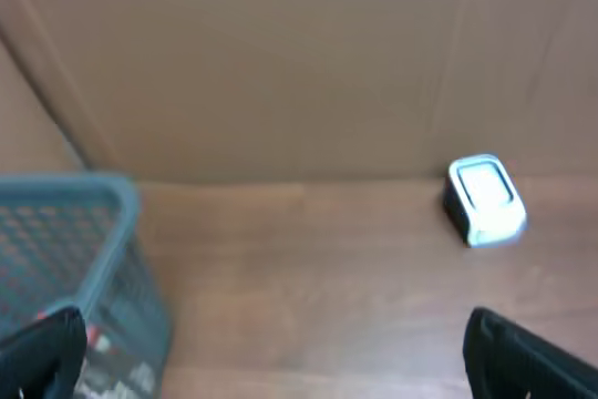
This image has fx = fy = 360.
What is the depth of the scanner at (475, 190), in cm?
62.4
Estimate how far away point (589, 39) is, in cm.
50.5
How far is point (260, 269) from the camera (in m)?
0.65
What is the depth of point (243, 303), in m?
0.60
